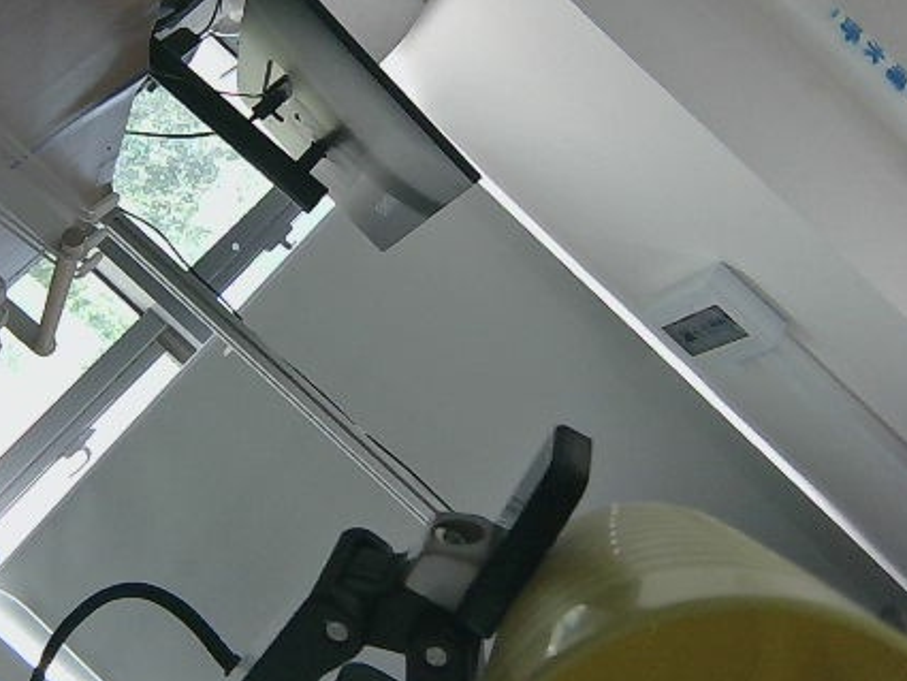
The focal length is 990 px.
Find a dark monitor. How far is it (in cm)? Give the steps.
Location: (331, 107)
Edges: (243, 11), (429, 214)
Size in pixels = √((429 - 243)² + (214 - 11)²) = 275 px
Real size ≈ 31.2 cm
Distance = focal length · real size / size in pixels = 990 · 31.2 / 275 = 112.3 cm
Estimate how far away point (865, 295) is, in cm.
231.2
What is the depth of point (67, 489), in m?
2.403
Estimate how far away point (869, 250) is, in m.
2.292
